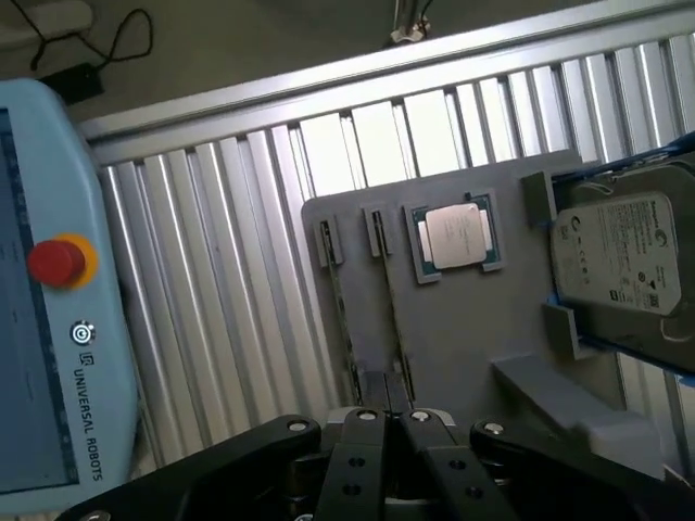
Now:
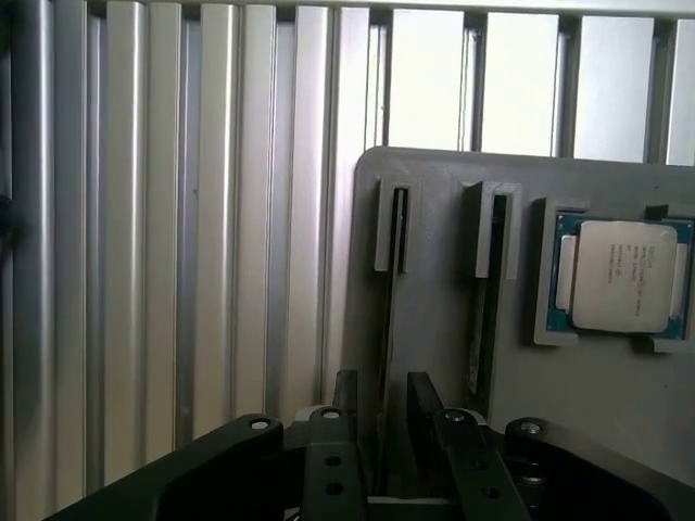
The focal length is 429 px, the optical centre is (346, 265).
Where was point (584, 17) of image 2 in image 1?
[405, 98]
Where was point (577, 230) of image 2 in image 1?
[424, 218]
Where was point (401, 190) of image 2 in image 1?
[322, 222]
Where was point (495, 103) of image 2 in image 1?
[369, 157]
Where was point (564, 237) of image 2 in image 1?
[419, 223]
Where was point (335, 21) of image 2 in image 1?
[269, 136]
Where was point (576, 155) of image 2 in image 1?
[421, 174]
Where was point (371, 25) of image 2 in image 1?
[291, 130]
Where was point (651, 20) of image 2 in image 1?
[441, 90]
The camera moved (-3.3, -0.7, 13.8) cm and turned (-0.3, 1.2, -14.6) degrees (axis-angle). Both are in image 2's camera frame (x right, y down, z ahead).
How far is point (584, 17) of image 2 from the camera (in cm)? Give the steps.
Same point in image 1: (405, 98)
Lens distortion: small
Without the rotation = (405, 98) rotated by (0.3, -1.2, 14.6) degrees = (436, 115)
Parallax in x = 436 - 584 = -148 px
Pixels from centre = 436 - 346 = 90 px
Depth = (focal length × move right - pixels from centre × move ahead) / parallax = (429 × (-3.3) - 90 × 13.8) / (-148) = (-1415.7 - 1242) / (-148) = -2657.7 / (-148) = 18.0 cm
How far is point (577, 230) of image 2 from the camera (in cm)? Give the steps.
Same point in image 1: (424, 218)
Lens distortion: small
Without the rotation = (424, 218) rotated by (0.3, -1.2, 14.6) degrees = (424, 236)
Parallax in x = 424 - 577 = -153 px
Pixels from centre = 424 - 346 = 78 px
Depth = (focal length × move right - pixels from centre × move ahead) / parallax = (429 × (-3.3) - 78 × 13.8) / (-153) = (-1415.7 - 1076.4) / (-153) = -2492.1 / (-153) = 16.3 cm
